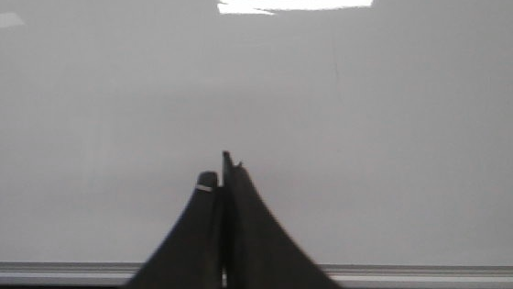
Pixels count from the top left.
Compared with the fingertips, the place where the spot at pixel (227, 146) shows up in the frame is higher.
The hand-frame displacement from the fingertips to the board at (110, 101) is 0.09 m to the left, 0.07 m down and 0.23 m forward.
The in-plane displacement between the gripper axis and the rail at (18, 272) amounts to 0.17 m to the left and 0.21 m down.
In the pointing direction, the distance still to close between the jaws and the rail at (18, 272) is 0.20 m.
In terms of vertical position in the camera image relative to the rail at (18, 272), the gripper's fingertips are further up.
